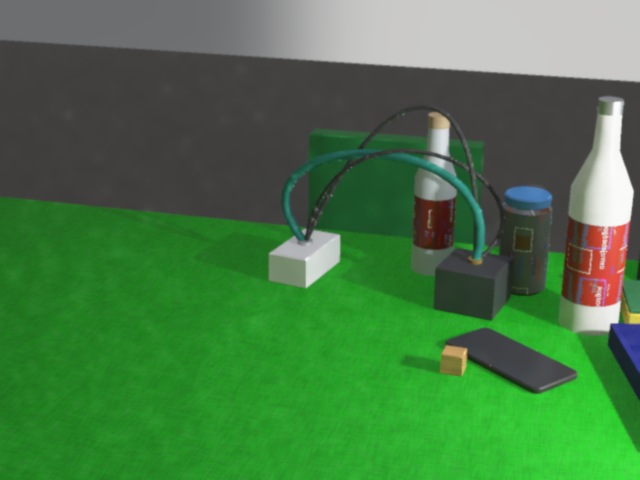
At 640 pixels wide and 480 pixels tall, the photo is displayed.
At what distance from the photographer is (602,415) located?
127.4 cm

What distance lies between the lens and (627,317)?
1478 mm

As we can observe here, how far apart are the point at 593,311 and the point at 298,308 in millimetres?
386

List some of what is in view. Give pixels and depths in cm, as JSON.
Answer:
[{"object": "bottle", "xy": [433, 204], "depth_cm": 161.2}, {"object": "phone", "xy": [513, 360], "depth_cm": 138.1}]

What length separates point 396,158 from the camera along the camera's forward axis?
1539 mm

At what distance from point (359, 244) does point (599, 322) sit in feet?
1.429

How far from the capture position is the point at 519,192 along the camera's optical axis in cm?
156.3

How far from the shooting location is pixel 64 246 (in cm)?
174.3

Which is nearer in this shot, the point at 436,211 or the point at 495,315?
the point at 495,315

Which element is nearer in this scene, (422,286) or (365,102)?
(422,286)

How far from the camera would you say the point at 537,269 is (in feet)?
5.142

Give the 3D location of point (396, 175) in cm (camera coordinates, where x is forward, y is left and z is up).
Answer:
(350.3, -23.5, 19.8)

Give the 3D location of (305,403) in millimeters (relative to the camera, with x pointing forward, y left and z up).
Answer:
(1293, 16, -185)

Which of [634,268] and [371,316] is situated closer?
[371,316]

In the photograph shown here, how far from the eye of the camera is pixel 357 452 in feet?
3.922

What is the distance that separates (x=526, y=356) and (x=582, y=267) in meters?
0.143

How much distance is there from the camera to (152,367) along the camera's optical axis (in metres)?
1.371

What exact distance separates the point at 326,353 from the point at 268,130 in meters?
3.470
